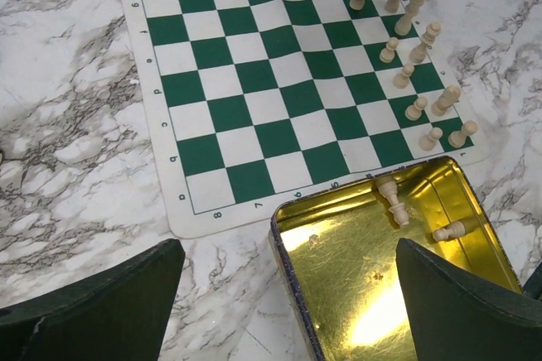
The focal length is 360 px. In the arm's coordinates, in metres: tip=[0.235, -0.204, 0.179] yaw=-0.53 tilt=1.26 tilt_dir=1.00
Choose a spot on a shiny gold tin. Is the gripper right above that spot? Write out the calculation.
Shiny gold tin: at (341, 280)
Where the gripper would land: (266, 297)
Gap right in the image ≈ 0.063 m
Gap up in the image ≈ 0.015 m
Image right, in the arm's axes = (cos(yaw), sin(yaw)) = (cos(-0.53), sin(-0.53)) = (0.863, -0.506)
Image up, in the arm's axes = (-sin(yaw), cos(yaw)) = (0.506, 0.863)
Move = gap right × image right + gap up × image up = 0.063 × (0.863, -0.506) + 0.015 × (0.506, 0.863) = (0.062, -0.019) m
New position = tip + move = (0.235, -0.204) + (0.062, -0.019) = (0.297, -0.223) m
Length of the move = √(0.062² + (-0.019)²) = 0.065 m
Lined up (within 0.02 m)? 0.065 ≥ 0.02, so no
